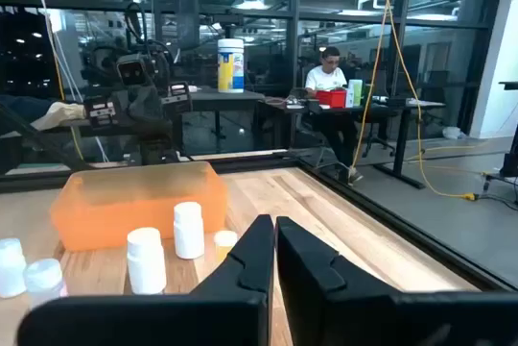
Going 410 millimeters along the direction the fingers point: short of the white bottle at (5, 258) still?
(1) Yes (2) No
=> 2
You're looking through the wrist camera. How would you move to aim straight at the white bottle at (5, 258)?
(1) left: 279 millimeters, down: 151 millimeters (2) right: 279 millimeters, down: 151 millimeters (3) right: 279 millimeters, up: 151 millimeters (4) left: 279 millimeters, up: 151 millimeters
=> 1
